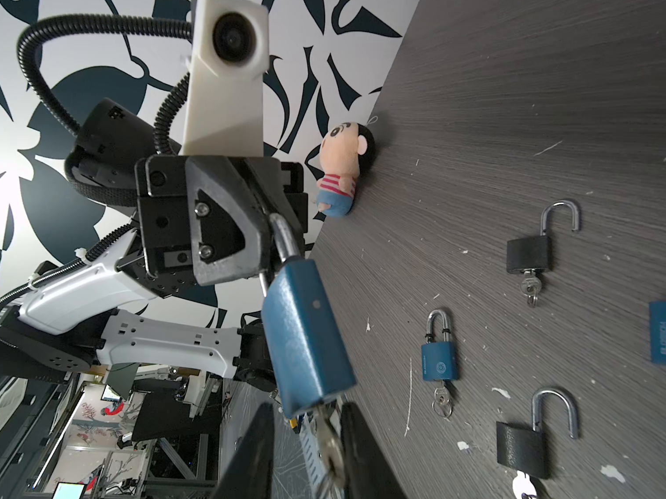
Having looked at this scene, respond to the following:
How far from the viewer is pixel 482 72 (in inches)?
15.90

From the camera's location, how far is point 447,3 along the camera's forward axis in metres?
0.52

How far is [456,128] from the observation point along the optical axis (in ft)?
1.35

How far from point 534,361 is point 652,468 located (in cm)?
7.7

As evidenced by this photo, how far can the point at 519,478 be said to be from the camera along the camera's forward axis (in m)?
0.23

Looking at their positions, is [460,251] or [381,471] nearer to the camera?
[381,471]

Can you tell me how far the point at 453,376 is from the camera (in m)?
0.30

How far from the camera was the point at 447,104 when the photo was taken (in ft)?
1.47

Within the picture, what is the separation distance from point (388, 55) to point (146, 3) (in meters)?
0.51

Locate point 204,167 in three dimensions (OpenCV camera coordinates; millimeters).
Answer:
(-63, -37, 139)

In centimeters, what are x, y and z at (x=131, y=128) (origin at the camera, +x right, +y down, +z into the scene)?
(-14.8, -8.3, 20.3)

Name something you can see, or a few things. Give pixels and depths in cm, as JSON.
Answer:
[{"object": "key", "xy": [330, 442], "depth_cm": 7.8}]

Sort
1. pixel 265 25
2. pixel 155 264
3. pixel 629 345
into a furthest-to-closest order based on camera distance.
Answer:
pixel 629 345 → pixel 155 264 → pixel 265 25

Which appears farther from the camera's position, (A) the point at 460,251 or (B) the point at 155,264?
(A) the point at 460,251

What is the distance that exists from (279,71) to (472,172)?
0.48m

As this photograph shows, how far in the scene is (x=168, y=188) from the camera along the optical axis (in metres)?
0.15

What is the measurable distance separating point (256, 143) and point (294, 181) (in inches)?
1.34

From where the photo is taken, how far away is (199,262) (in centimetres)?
15.3
